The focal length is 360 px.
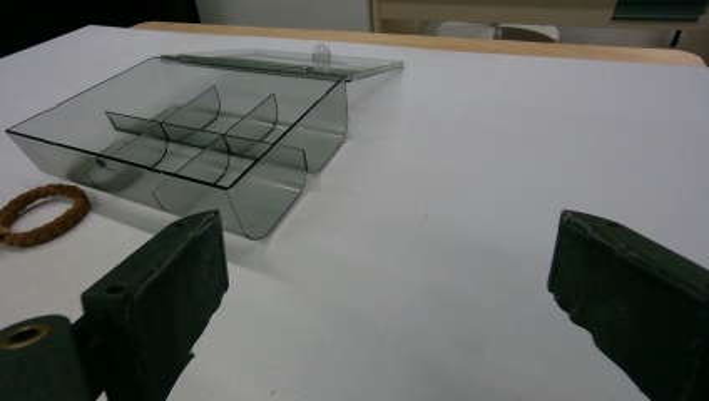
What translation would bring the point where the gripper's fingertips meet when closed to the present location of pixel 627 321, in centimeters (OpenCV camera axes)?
(4.5, 1.7, -4.2)

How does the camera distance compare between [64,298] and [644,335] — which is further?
[64,298]

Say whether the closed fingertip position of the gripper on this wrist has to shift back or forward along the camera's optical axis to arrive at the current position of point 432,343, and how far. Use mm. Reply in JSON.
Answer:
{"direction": "forward", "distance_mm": 33}

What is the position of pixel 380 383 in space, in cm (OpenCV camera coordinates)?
(1.0, 6.9, 13.6)

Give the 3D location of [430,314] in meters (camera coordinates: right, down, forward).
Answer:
(0.033, 0.049, 0.154)

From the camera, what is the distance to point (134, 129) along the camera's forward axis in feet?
0.909

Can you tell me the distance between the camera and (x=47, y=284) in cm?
18.7

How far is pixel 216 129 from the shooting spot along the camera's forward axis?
28.9cm

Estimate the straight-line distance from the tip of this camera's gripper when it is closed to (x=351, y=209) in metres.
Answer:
0.096

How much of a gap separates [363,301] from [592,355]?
91 mm

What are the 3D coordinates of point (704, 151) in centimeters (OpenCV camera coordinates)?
(21.0, -2.9, 21.6)

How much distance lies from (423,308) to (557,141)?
0.515 feet

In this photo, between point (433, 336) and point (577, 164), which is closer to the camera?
point (433, 336)

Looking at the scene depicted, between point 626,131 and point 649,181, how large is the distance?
0.176 feet

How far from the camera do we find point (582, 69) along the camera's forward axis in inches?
12.28

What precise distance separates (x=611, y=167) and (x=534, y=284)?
106 millimetres

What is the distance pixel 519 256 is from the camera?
172 millimetres

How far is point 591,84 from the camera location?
29.1 cm

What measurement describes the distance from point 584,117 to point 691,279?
0.233 meters

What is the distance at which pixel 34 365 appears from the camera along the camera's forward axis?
4.8 cm

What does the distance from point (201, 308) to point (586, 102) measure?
0.299m

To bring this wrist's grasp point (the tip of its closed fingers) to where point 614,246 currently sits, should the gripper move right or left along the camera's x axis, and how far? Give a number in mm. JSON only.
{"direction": "right", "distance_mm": 44}

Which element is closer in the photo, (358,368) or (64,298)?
(358,368)

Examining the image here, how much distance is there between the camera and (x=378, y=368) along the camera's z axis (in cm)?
14.0

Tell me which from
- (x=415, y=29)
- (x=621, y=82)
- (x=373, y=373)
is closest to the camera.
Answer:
(x=373, y=373)

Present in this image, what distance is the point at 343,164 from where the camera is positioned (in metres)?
0.240

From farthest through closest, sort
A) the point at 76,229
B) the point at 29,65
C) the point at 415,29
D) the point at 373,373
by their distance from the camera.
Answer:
the point at 415,29, the point at 29,65, the point at 76,229, the point at 373,373
